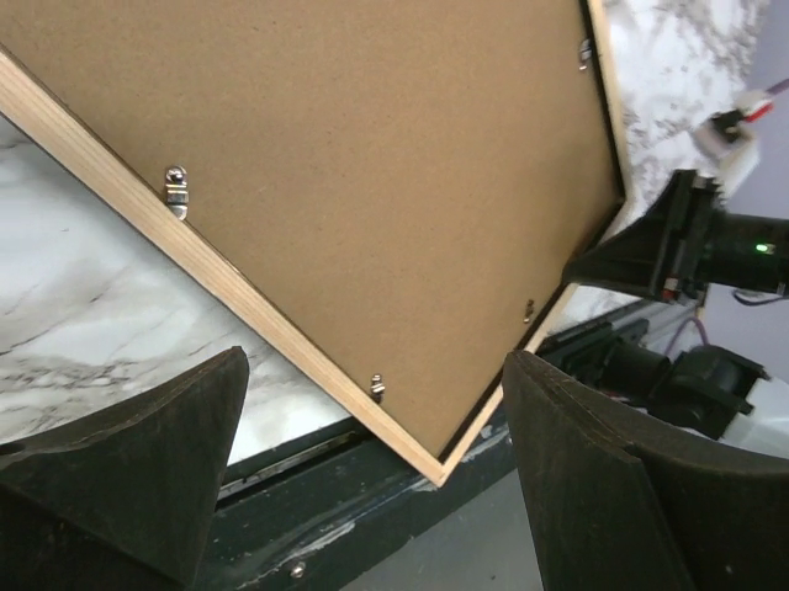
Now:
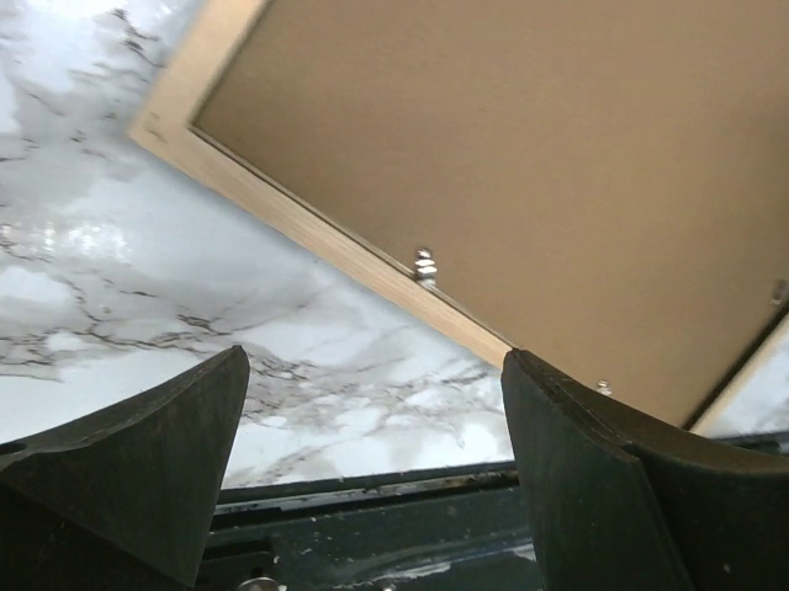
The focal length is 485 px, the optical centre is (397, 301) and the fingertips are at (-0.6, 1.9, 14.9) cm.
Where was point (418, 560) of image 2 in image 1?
[321, 530]
